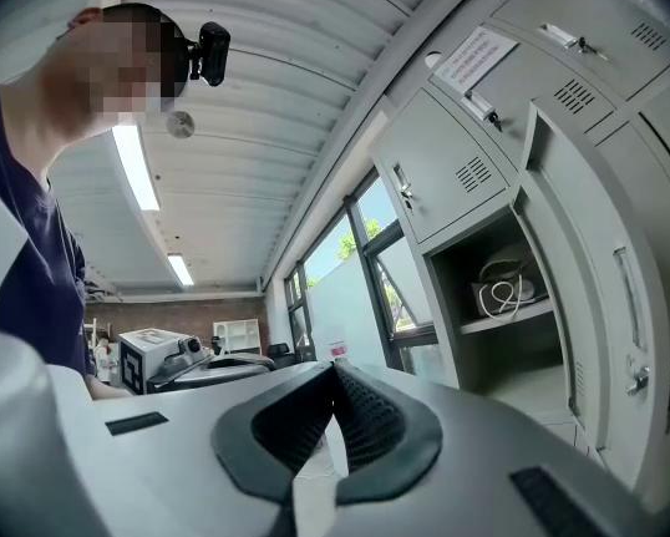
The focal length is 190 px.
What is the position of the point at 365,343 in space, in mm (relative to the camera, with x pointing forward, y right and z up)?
(1772, 300, -736)

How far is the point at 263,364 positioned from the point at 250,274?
4.10m

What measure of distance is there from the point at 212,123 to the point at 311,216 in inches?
54.11

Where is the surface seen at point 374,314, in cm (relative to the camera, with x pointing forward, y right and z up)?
(168.5, 36.0, -42.4)

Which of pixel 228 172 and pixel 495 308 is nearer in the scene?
pixel 495 308

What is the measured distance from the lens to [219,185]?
1759 millimetres

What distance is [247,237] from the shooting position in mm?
2715

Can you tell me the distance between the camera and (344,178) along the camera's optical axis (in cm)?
173.2

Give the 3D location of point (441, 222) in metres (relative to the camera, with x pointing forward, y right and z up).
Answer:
(0.417, 0.259, 0.112)

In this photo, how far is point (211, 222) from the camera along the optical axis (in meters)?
2.21

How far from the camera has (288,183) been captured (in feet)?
6.63

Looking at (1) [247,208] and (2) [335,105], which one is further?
(1) [247,208]

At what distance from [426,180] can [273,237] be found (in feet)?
8.99

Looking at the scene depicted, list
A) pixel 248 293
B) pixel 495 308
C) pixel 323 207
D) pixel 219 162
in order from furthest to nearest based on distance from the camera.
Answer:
pixel 248 293 > pixel 323 207 > pixel 219 162 > pixel 495 308

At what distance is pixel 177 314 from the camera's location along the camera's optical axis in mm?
3322

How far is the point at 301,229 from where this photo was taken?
2.38m

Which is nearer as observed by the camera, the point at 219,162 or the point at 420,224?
the point at 420,224

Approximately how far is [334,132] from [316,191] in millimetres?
639

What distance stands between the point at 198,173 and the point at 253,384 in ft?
7.33

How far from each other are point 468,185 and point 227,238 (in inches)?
117.56

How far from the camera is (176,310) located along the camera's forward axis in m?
3.33

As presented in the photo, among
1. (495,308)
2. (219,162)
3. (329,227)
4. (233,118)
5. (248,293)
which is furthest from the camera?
(248,293)

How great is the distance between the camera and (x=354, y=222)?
1.86m
